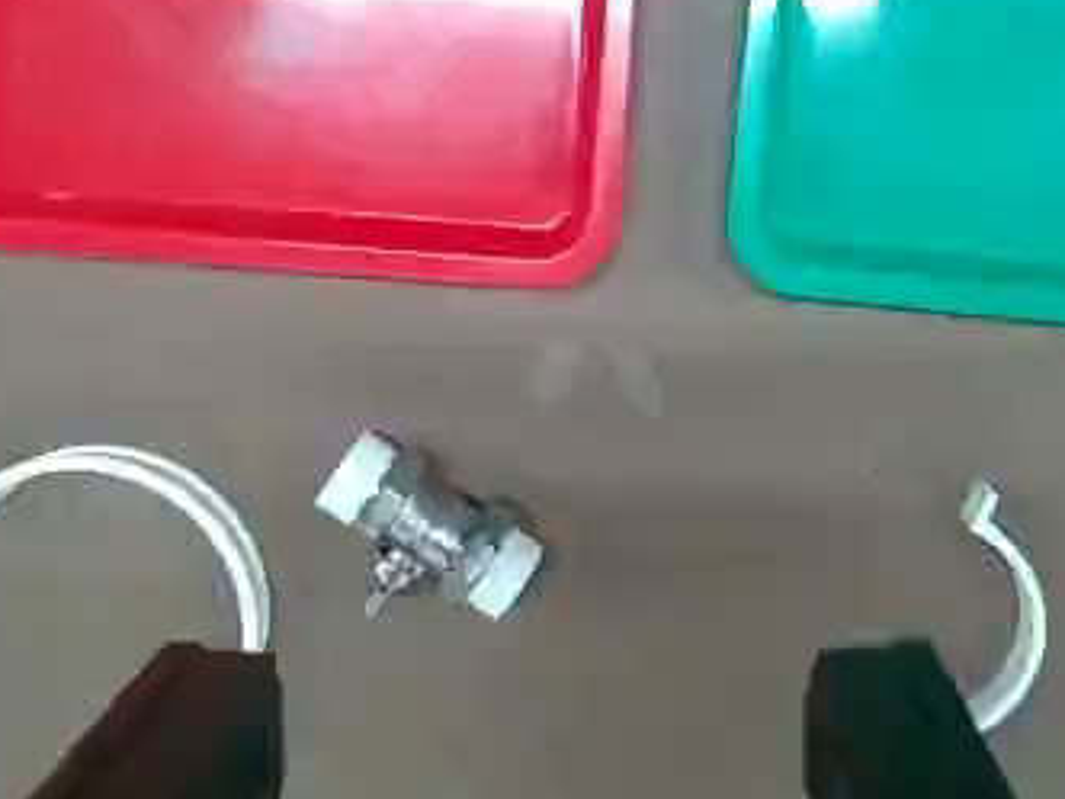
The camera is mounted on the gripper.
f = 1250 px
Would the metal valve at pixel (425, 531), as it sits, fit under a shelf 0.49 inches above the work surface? No.
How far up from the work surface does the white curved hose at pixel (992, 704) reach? Around 0.6 inches.
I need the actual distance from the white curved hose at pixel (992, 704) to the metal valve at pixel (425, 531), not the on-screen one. Around 11.2 inches.
